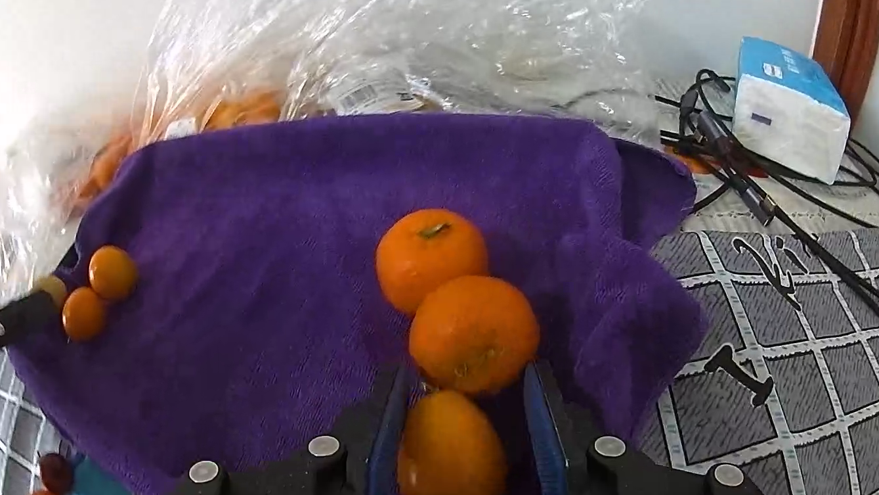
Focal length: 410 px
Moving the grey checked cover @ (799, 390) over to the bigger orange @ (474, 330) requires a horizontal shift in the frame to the left.
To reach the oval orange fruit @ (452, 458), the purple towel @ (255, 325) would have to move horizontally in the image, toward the right.
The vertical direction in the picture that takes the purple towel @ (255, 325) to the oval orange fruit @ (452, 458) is down.
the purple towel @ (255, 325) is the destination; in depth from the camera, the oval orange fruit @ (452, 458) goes farther
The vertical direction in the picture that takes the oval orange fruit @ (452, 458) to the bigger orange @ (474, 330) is up.
